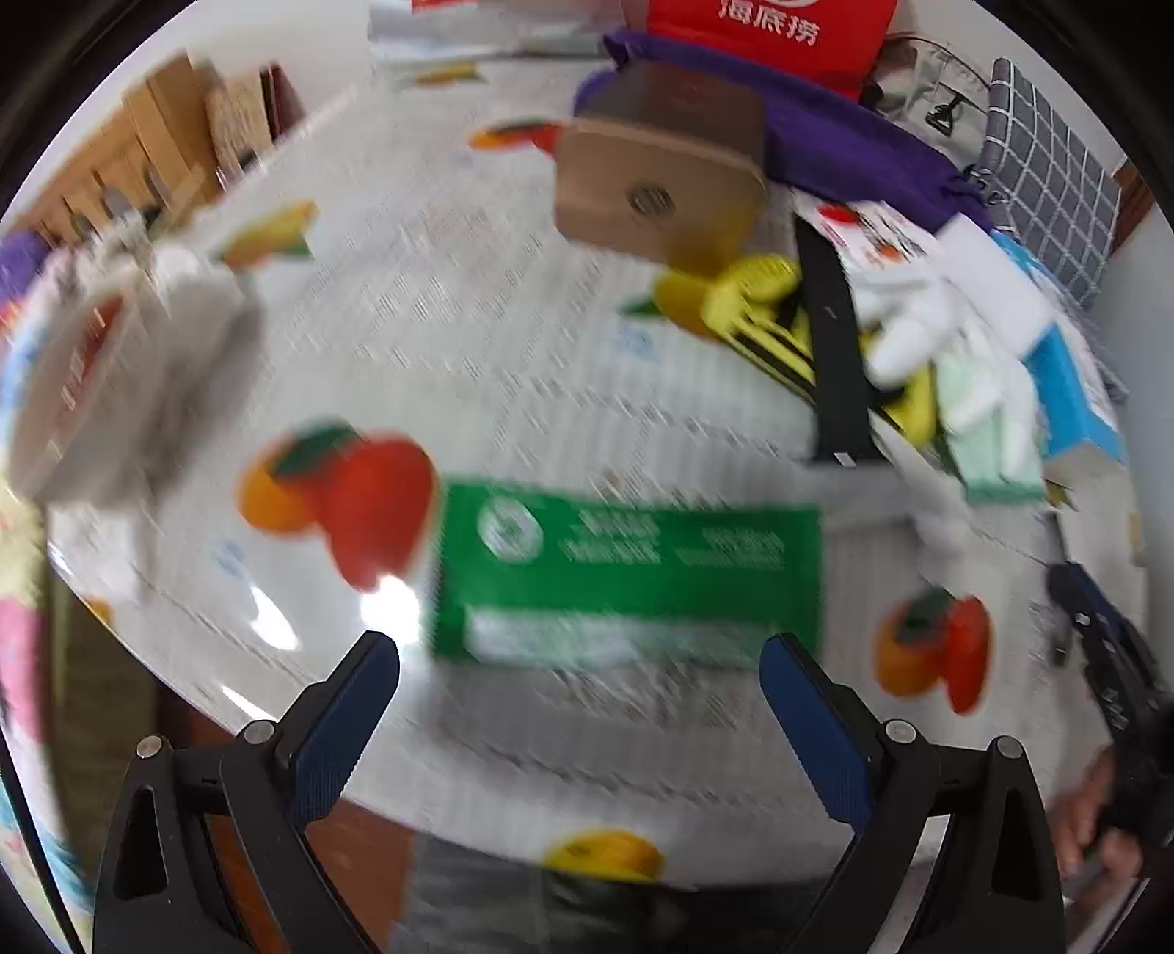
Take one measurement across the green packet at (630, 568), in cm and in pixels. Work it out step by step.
Real size: about 4.9 cm
Edges: (623, 662), (635, 506)
Apparent size = sqrt((635 - 623)^2 + (662 - 506)^2) = 156 px
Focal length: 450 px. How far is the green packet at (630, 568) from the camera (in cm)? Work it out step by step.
Distance = focal length * real size / apparent size = 450 * 4.9 / 156 = 14.1 cm
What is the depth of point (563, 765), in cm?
12.0
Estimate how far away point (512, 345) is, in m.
0.16
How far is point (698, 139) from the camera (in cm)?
12.1
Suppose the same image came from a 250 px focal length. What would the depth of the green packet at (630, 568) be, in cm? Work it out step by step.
Distance = focal length * real size / apparent size = 250 * 4.9 / 156 = 7.9 cm
